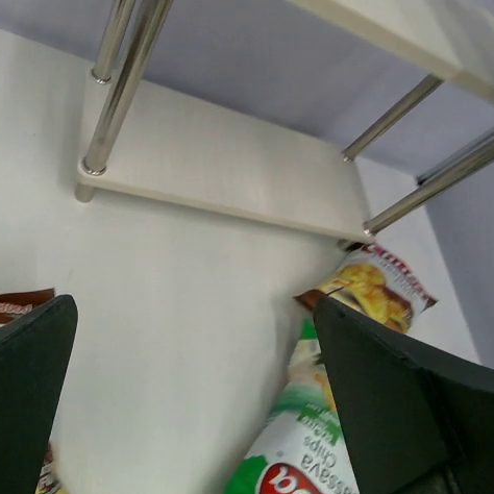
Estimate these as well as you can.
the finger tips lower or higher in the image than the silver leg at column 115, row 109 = lower
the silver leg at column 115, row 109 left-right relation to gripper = left
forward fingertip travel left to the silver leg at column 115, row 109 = 29.1 cm
